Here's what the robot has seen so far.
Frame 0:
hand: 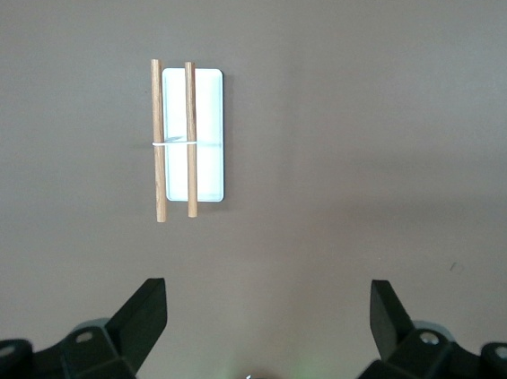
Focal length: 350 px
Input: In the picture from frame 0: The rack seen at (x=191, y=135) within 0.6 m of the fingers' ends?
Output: yes
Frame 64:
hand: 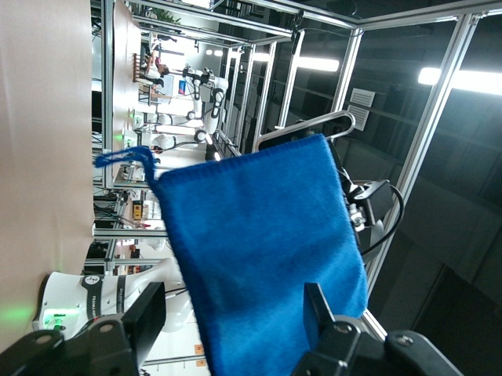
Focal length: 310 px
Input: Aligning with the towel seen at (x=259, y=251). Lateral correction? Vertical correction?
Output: Move 0.013 m right and 0.032 m up to align with the towel seen at (x=259, y=251).
